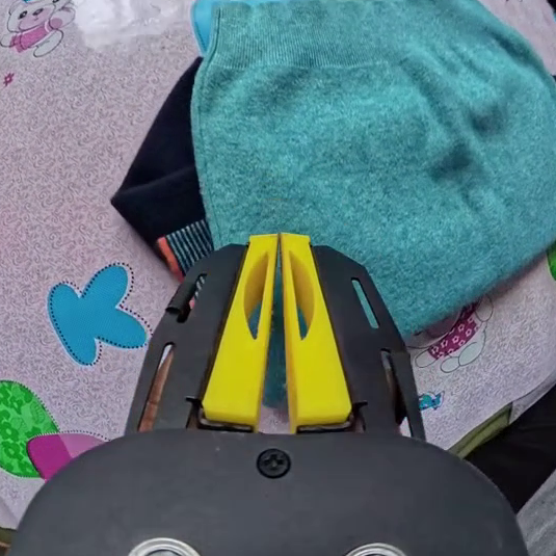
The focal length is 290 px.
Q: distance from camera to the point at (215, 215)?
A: 7.0 inches.
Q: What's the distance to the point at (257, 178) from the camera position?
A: 7.1 inches.
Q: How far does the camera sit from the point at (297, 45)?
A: 7.2 inches.
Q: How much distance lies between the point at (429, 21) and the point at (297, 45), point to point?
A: 6.0 inches.
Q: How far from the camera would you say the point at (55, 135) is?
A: 7.1 inches.
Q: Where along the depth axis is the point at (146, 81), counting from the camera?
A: 7.3 inches.
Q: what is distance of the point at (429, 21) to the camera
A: 7.6 inches.
